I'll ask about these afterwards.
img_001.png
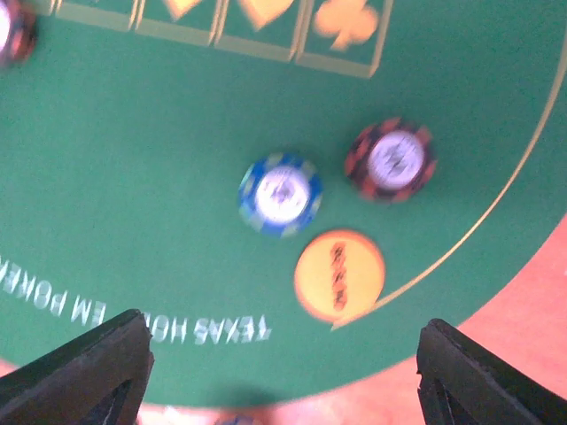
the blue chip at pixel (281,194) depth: 0.180 meters.
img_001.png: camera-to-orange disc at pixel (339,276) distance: 0.193 meters.
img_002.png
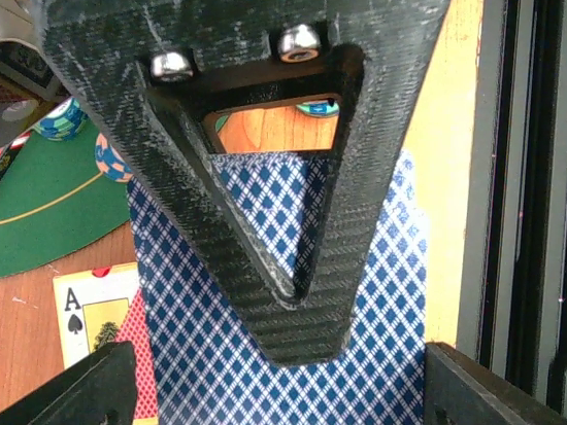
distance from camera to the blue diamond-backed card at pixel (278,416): 0.064 meters.
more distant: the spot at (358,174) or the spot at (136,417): The spot at (136,417).
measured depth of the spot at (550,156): 0.231 meters.
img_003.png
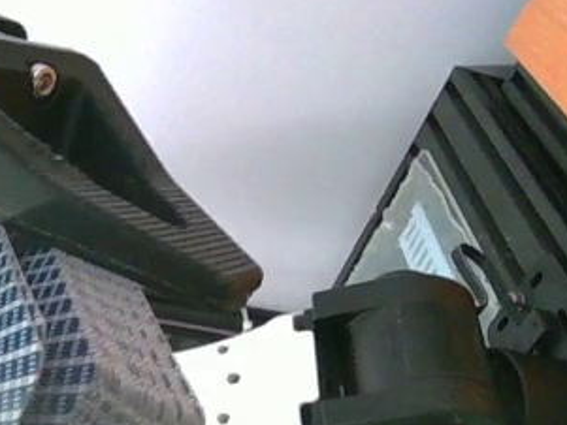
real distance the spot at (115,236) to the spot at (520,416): 0.260 meters.
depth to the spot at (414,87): 0.596 meters.
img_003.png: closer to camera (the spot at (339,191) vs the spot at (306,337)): The spot at (306,337).
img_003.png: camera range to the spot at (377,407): 0.286 meters.
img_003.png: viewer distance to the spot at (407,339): 0.303 meters.
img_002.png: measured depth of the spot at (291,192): 0.085 meters.
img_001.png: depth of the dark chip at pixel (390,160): 0.179 meters.
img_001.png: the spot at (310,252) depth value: 0.193 meters.
